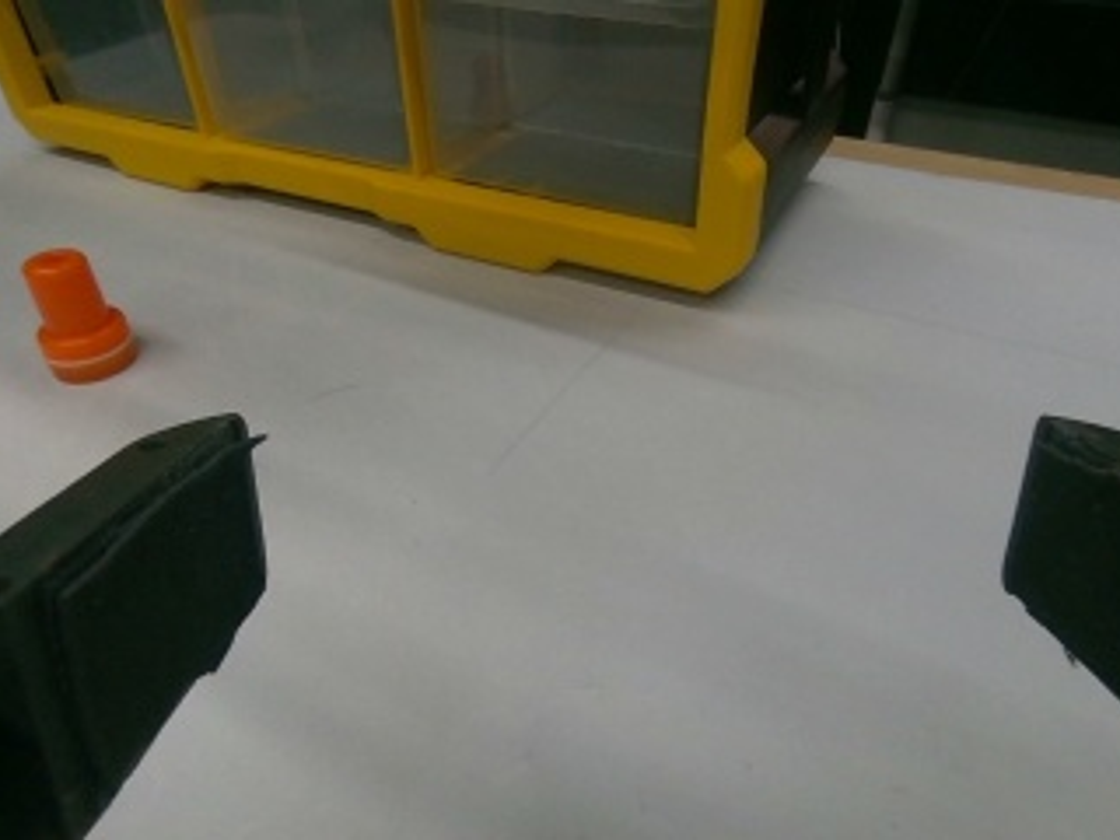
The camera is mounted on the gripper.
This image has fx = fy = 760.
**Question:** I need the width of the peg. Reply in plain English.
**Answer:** Edge to edge, the peg spans 0.025 m.

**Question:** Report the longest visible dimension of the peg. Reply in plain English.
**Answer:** Measured along its longest side, the peg is about 0.040 m.

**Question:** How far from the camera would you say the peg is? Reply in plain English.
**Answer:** The camera sees the peg at a depth of 0.232 m.

